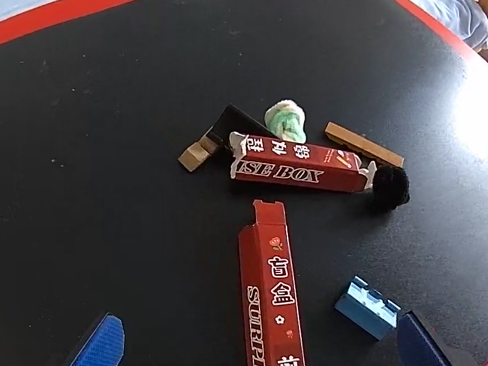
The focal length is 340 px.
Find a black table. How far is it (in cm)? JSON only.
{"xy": [478, 137], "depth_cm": 27.4}
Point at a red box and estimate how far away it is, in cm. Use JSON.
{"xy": [272, 298], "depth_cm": 15.7}
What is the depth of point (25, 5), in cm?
41.4
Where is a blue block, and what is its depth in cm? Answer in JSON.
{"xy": [368, 307], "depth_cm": 16.3}
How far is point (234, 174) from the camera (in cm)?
19.1
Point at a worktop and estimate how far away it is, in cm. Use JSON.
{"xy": [34, 181], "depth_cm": 18.4}
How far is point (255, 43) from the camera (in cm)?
28.5
